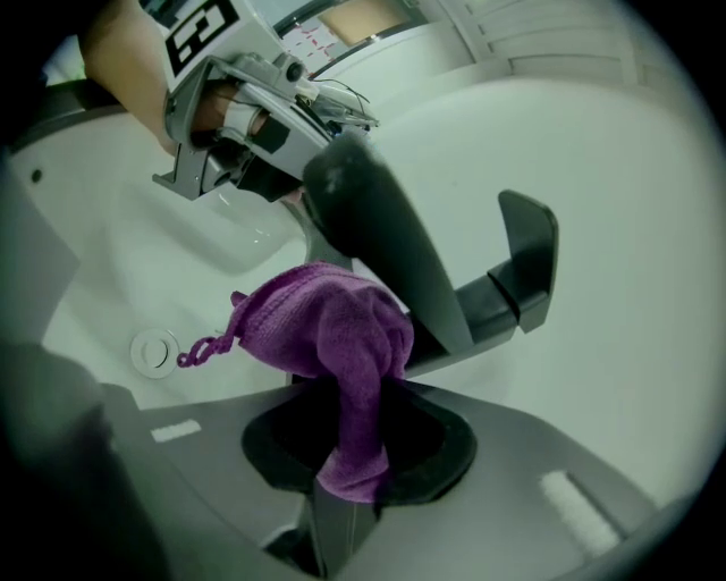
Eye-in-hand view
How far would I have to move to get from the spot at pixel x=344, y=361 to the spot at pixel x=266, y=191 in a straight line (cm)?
Approximately 16.2 centimeters.

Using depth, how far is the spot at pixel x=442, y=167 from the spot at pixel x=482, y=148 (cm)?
About 12.0 centimeters apart.

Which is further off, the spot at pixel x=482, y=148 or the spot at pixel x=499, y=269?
The spot at pixel x=482, y=148 is farther.

